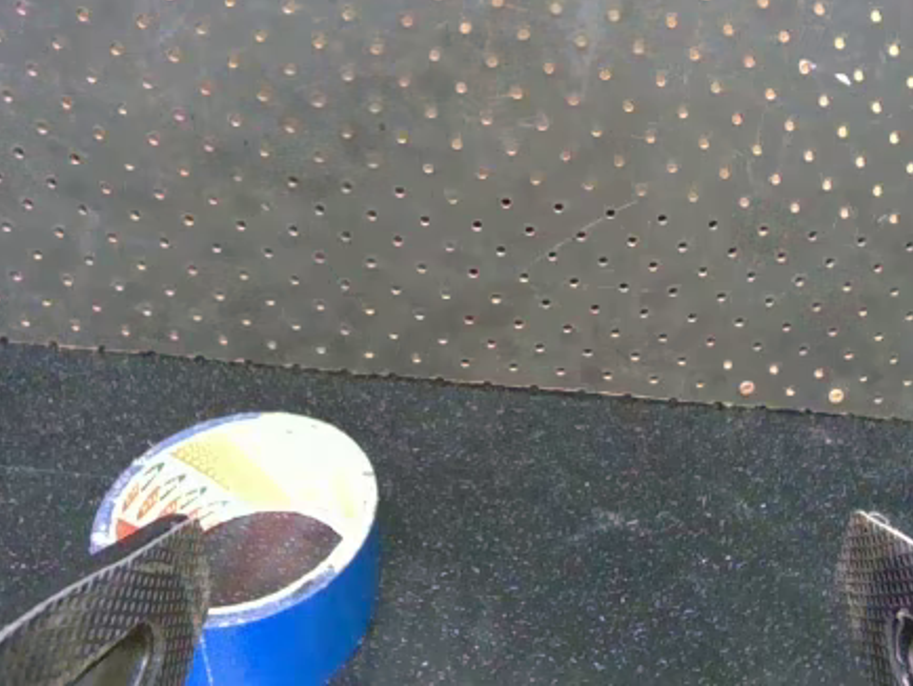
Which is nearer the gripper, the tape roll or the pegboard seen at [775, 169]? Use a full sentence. Given the pegboard and the tape roll, the closer one to the gripper is the tape roll.
